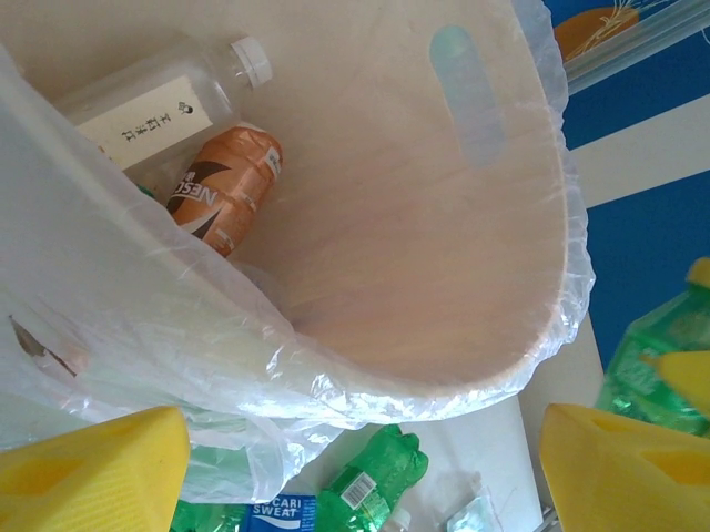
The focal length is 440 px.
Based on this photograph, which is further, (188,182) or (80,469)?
(188,182)

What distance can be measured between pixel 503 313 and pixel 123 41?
0.918 feet

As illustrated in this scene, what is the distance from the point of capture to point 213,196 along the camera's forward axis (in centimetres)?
29.0

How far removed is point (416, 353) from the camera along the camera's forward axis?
0.186m

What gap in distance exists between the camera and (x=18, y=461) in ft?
0.228

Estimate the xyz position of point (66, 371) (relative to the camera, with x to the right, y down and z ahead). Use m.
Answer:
(-0.069, 0.026, 0.103)

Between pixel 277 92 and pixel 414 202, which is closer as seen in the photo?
pixel 414 202

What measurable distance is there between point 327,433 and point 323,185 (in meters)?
0.212

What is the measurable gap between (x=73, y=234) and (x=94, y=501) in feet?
0.132

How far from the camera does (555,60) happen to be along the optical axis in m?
0.237

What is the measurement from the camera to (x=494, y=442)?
2.153 feet

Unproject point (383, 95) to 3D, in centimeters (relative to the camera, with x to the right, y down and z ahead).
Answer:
(1.9, -11.5, 29.6)

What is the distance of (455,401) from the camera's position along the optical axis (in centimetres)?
11.1

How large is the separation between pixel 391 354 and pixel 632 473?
136 mm

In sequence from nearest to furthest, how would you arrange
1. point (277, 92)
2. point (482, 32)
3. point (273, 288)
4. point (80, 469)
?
point (80, 469)
point (482, 32)
point (277, 92)
point (273, 288)

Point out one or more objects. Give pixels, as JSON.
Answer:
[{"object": "clear bottle", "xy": [144, 105]}]

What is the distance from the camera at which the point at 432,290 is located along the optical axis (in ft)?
0.789

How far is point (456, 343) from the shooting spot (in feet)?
0.584
